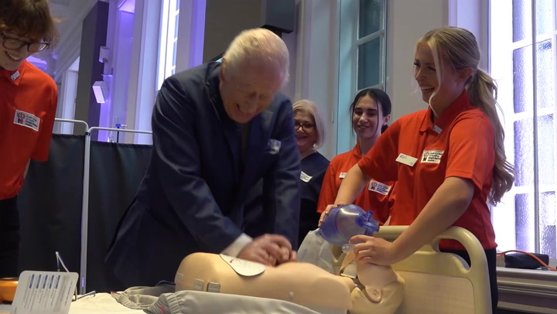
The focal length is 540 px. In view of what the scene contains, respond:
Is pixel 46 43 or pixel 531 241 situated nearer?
pixel 46 43

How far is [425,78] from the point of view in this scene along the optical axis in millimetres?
1638

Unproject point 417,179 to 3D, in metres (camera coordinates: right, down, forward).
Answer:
(0.40, 0.07, 1.56)

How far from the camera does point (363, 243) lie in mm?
1418

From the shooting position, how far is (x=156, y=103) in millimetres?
1562

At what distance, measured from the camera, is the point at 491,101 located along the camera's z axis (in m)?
1.64

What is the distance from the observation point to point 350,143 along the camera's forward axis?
3773mm

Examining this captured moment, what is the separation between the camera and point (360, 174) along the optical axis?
6.12 feet

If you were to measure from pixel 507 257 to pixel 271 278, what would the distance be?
146cm

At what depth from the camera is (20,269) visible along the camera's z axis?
119 inches

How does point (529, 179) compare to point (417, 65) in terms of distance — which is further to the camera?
point (529, 179)

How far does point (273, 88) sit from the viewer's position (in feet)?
4.79

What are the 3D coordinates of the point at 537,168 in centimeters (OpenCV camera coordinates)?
(120, 5, 249)

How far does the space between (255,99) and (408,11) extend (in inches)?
70.5

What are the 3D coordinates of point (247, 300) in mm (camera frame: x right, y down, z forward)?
(-61, 285, 1062)

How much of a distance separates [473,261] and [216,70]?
34.5 inches

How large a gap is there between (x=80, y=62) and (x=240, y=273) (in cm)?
897

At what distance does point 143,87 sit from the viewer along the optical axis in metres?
7.14

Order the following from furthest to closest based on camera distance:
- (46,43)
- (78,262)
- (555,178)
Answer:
(78,262)
(555,178)
(46,43)

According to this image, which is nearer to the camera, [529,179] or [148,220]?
[148,220]

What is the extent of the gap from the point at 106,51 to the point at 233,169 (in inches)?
293

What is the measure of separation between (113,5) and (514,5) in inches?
285

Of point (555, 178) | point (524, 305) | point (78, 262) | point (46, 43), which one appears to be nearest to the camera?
point (46, 43)
